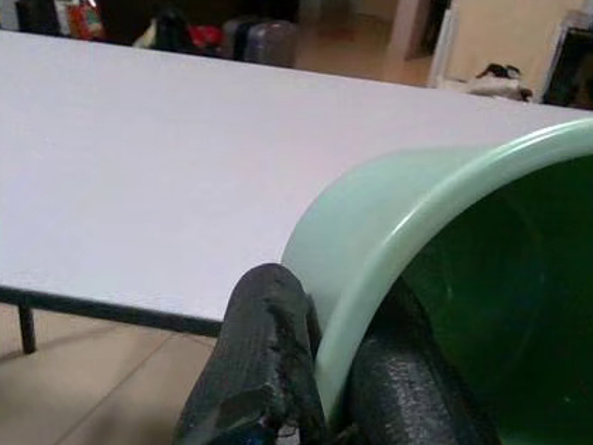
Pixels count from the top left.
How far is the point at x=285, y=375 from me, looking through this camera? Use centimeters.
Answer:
From the lens, the point at x=285, y=375 is about 6.0 centimeters away.
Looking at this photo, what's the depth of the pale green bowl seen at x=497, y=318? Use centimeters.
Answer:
From where the picture was taken, the pale green bowl seen at x=497, y=318 is about 14.6 centimeters away.
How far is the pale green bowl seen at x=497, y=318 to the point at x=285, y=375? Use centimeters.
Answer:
The 3D distance between the pale green bowl seen at x=497, y=318 and the point at x=285, y=375 comes to 10.1 centimeters.
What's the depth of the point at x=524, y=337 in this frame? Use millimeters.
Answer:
From the viewpoint of this photo, the point at x=524, y=337 is 145 millimeters away.
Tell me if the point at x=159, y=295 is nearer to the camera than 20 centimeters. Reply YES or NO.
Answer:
NO
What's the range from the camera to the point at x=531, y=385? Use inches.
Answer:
The point at x=531, y=385 appears at a camera distance of 5.5 inches.
